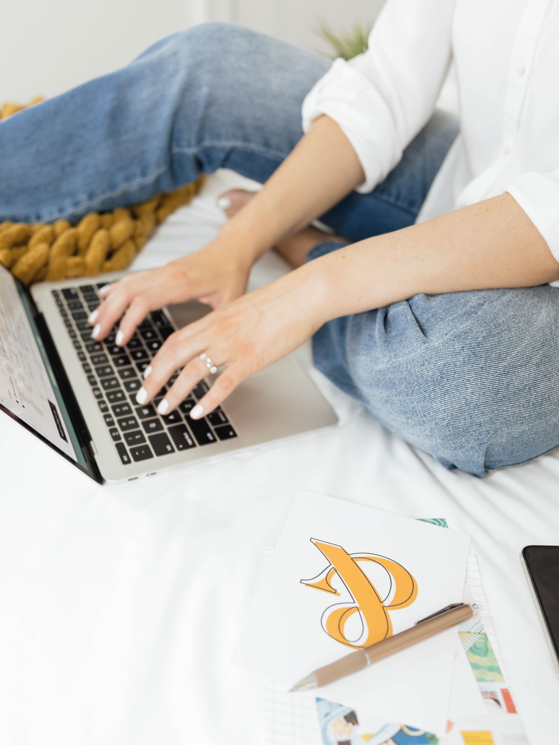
Quick one: is the stack of paper near (358, 608) under 7 cm wide? Return JSON.

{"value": false}

Quick one: is the shirt cuff near (355, 118) under 20 cm wide? Return JSON.

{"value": true}

Quick one: is the gold pen near (387, 646) under 3 cm wide? Return JSON.

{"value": true}

What's the distance from my viewpoint to the pen clip near (443, 611), in centimetres? Return JSON.

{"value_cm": 59.7}

What's the end-to-end length of the pen clip near (443, 611), in centimetres? Return JSON.

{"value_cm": 4.6}

how far away is the laptop keyboard near (127, 382) from the camera in this shot
Measure in centimetres. Return JSON.

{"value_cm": 78.8}

